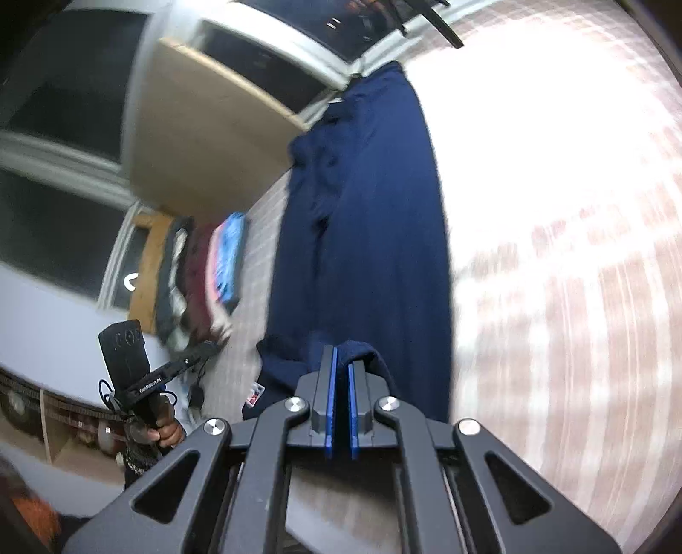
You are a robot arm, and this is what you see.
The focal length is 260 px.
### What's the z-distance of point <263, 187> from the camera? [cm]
Estimated at 56.2 cm.

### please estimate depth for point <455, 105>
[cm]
It's roughly 22.0 cm from the lens.

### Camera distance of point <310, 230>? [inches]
Close to 12.7 in.

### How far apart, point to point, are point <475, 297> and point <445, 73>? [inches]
roughly 11.6 in

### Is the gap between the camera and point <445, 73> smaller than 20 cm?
no

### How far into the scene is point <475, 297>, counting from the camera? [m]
I'd estimate 0.175 m.

